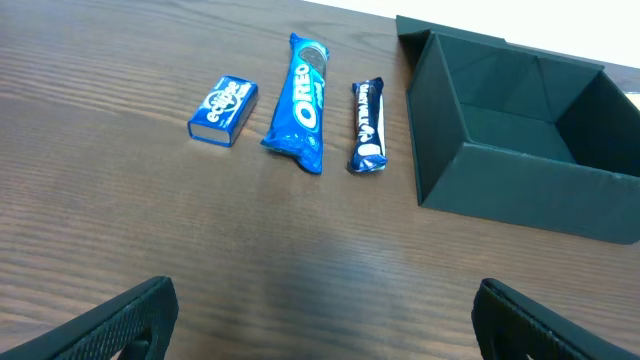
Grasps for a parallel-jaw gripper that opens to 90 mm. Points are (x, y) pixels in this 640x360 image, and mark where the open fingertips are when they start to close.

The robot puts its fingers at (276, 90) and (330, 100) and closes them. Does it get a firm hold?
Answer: Yes

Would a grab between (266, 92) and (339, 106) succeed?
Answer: Yes

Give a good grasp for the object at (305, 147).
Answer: [[274, 94], [331, 104]]

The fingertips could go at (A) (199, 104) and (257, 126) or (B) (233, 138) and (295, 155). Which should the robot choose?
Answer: A

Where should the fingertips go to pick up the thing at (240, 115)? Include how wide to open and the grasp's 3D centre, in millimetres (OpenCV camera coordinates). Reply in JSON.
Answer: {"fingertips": [[188, 115], [260, 124]], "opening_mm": 67, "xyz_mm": [-93, -58, 308]}

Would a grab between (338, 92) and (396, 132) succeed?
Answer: No

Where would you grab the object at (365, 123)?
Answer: [[342, 124], [389, 132]]

